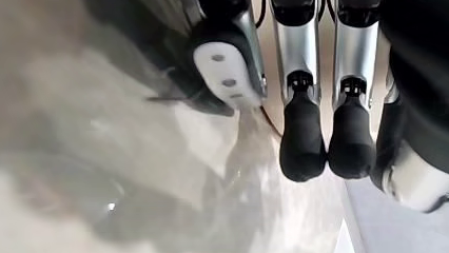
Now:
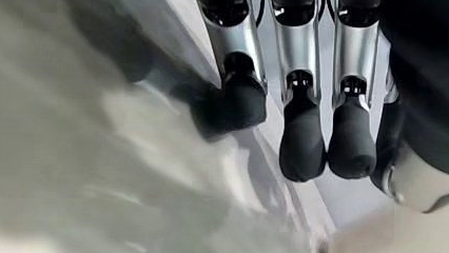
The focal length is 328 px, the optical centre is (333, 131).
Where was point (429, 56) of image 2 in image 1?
on the gripper
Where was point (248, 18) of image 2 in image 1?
on the gripper
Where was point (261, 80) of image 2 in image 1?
on the gripper
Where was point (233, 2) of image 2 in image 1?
on the gripper
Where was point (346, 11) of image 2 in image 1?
on the gripper
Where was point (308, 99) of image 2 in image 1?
on the gripper
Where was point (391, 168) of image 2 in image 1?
on the gripper
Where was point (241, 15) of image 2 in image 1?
on the gripper
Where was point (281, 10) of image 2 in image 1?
on the gripper
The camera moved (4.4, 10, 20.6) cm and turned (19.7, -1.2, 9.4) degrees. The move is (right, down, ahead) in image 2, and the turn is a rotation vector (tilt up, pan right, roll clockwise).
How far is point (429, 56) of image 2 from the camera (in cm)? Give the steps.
In image 1: it moves with the camera, so can't triangulate
Depth ≈ 6.3 cm
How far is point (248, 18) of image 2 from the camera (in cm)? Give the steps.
In image 1: it moves with the camera, so can't triangulate
Depth ≈ 12.0 cm
